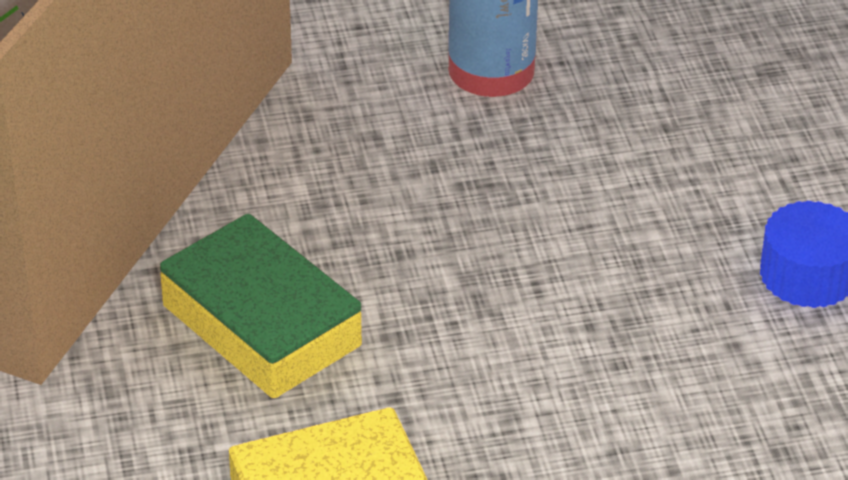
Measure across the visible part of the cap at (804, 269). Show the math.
True size ≈ 6.0 cm
Opposite edges: (804, 202), (804, 306)
Size in pixels = 306 − 202 = 104 px
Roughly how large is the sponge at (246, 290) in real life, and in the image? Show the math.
True size ≈ 10.3 cm
Opposite edges: (192, 244), (331, 363)
Size in pixels = √((331 − 192)² + (363 − 244)²) = 183 px
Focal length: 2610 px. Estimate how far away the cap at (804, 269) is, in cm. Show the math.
Depth = focal length × true size / size in pixels = 2610 × 6.0 / 104 = 150.6 cm
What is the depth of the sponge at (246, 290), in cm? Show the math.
Depth = focal length × true size / size in pixels = 2610 × 10.3 / 183 = 146.9 cm
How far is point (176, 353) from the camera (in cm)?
140.3
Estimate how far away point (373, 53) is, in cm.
159.4
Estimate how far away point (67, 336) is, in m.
1.398
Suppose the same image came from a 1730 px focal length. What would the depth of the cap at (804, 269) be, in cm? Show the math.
Depth = focal length × true size / size in pixels = 1730 × 6.0 / 104 = 99.8 cm
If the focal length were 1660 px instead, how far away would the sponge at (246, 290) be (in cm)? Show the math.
Depth = focal length × true size / size in pixels = 1660 × 10.3 / 183 = 93.4 cm
